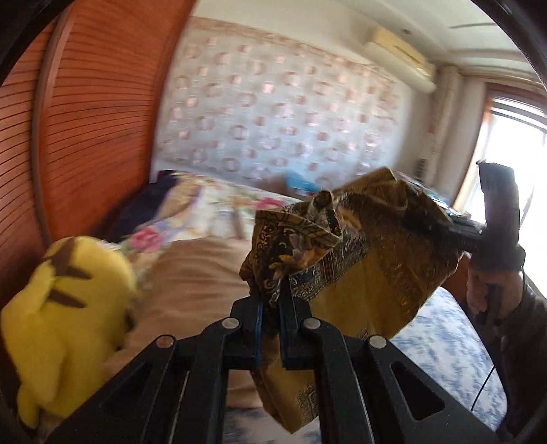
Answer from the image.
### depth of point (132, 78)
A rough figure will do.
It's about 52 centimetres away.

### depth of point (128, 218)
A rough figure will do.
It's about 62 centimetres away.

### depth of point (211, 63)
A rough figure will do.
It's about 141 centimetres away.

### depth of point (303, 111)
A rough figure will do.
It's about 171 centimetres away.

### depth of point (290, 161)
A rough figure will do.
It's about 193 centimetres away.

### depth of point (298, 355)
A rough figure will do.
It's about 6 centimetres away.

